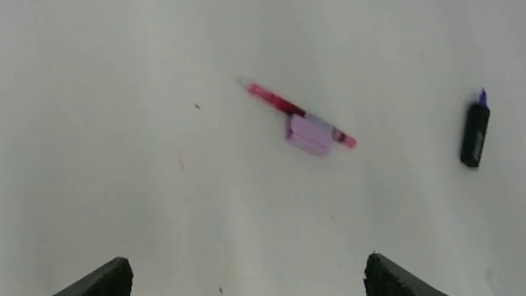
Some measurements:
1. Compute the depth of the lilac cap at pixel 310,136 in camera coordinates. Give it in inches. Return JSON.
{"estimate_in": 15}
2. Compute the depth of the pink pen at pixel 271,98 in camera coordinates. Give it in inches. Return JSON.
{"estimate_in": 15}
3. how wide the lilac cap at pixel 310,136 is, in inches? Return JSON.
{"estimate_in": 1}
